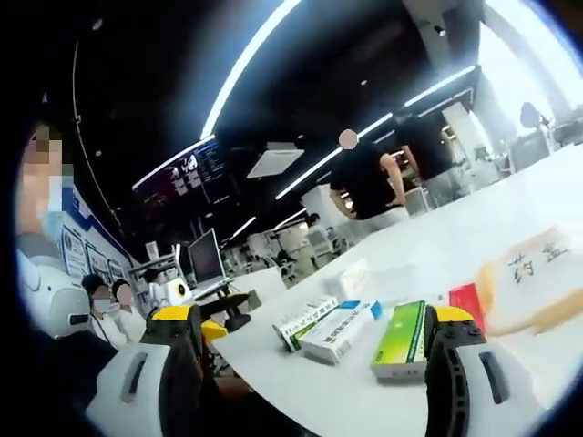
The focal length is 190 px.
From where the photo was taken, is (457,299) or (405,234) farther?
(405,234)

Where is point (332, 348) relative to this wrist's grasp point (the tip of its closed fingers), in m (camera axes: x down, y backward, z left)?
(0.112, -0.085, -0.017)

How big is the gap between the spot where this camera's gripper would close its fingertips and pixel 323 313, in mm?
225

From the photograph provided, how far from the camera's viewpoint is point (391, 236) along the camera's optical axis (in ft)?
3.009

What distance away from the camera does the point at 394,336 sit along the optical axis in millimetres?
175

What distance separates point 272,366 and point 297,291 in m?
0.450

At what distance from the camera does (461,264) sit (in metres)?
0.289

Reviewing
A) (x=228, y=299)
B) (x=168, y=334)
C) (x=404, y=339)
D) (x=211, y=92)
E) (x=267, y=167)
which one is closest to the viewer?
(x=168, y=334)

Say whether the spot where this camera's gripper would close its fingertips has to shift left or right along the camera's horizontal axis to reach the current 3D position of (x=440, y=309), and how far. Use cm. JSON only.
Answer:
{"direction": "right", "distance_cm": 6.5}

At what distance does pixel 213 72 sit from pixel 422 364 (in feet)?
7.759

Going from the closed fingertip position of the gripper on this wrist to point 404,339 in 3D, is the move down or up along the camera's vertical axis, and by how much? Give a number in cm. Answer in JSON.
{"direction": "down", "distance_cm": 7.2}

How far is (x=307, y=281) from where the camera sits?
2.616 ft

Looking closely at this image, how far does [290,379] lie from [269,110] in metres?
3.008

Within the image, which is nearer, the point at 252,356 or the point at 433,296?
the point at 433,296

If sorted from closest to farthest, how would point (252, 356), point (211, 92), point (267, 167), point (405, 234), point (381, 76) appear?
point (252, 356) → point (405, 234) → point (211, 92) → point (381, 76) → point (267, 167)

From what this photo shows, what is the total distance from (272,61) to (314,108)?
128.2 cm

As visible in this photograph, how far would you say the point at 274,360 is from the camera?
272 mm

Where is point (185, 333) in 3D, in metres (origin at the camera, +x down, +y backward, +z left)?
(0.053, -0.065, 0.059)

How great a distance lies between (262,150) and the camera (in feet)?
10.240

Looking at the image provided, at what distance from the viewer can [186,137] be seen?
2.025 metres

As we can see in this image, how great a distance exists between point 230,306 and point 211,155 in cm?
75.6

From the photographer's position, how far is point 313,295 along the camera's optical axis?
574 mm

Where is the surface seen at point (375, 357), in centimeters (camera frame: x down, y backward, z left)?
(14.3, -15.7, -6.9)

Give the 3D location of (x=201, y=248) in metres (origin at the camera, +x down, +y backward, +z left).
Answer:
(0.137, -0.865, 0.552)

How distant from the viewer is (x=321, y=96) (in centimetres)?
261.6

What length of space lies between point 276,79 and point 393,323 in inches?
106.60

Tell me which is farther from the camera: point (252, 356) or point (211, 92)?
point (211, 92)
